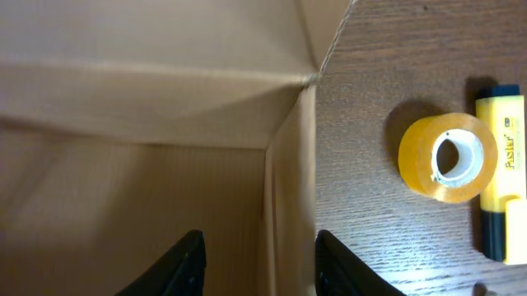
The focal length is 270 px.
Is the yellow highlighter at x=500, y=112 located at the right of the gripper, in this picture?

yes

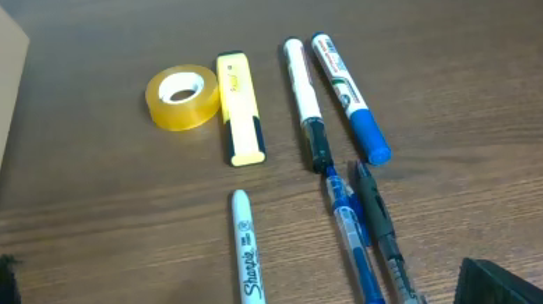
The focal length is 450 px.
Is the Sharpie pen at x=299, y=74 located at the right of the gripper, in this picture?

yes

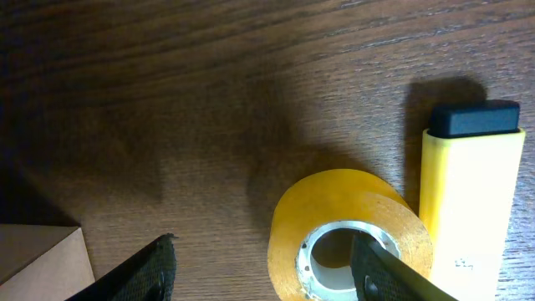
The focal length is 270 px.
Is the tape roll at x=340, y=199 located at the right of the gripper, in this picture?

yes

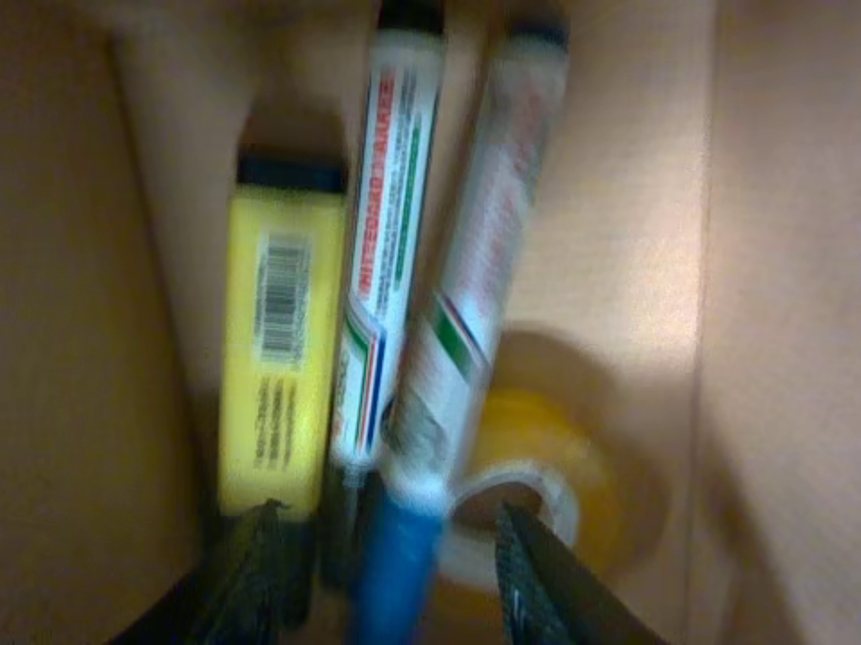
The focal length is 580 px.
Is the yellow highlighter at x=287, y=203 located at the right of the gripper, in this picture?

no

